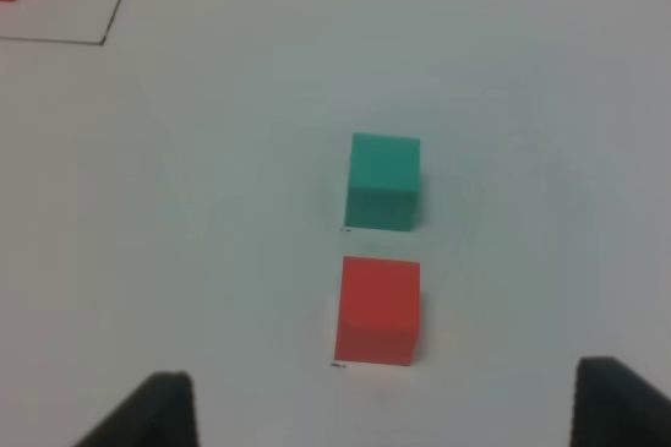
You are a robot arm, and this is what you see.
**Once the picture is rotated 180 degrees, which would have the smaller top-origin y pixel value, the red block at pixel x=380, y=288 or the teal cube at pixel x=382, y=196?**
the red block

**If the image is read out row by row starting from the top, is the red block at pixel x=380, y=288 reached after the teal cube at pixel x=382, y=196?**
yes

